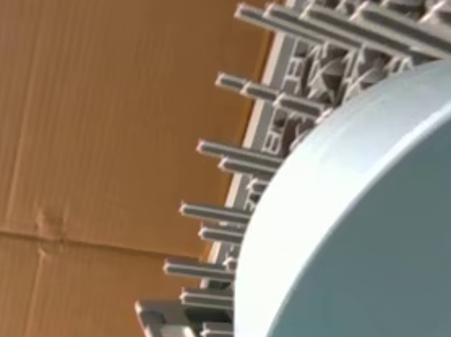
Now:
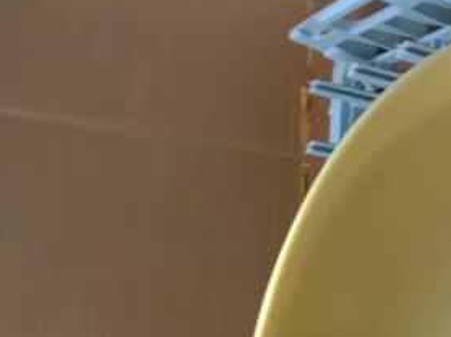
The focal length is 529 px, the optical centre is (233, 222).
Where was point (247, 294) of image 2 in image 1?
[202, 49]
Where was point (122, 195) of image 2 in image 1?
out of view
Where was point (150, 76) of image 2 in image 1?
out of view
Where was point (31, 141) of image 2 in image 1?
out of view
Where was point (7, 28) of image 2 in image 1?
out of view
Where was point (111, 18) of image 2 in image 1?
out of view
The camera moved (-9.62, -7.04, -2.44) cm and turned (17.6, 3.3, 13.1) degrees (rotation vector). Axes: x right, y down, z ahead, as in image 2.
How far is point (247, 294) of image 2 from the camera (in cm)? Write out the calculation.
Same point in image 1: (202, 49)
Lens distortion: small
Corrected for the turn = (202, 49) rotated by (-17.6, -3.3, -13.1) degrees = (155, 230)
Shift in x = 155 - 247 = -92 px
Pixels from centre = 155 - 233 = -78 px
Depth = (focal length · move right - pixels from centre · move ahead) / shift = (529 · (-9.62) - (-78) · (-2.44)) / (-92) = (-5088.98 - 190.32) / (-92) = -5279.3 / (-92) = 57.4 cm
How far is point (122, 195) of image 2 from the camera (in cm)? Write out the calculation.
Same point in image 1: out of view, so can't triangulate
Depth ≈ 52.0 cm
